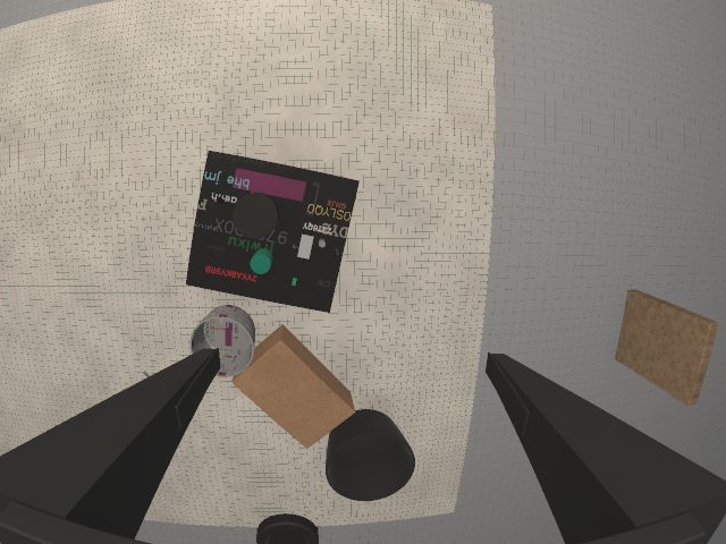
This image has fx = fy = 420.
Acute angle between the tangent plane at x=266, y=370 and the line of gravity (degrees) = 90°
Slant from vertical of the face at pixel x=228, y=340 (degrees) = 90°
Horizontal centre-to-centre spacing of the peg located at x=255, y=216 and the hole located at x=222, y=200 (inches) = 1.4 inches
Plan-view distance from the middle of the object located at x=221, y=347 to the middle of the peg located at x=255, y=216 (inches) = 5.4 inches
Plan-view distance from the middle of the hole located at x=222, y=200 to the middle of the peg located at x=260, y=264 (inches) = 2.7 inches
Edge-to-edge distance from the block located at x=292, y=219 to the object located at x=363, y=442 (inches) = 5.4 inches
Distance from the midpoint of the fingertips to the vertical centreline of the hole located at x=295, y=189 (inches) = 2.0 inches
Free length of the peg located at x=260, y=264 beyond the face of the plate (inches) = 1.1 inches
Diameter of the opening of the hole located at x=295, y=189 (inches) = 0.7 inches
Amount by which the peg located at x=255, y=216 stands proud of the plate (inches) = 0.7 inches
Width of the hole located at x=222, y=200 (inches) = 0.3 inches
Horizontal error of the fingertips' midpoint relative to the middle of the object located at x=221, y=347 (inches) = 5.7 inches
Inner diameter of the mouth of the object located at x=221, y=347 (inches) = 2.5 inches
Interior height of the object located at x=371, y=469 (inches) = 2.4 inches
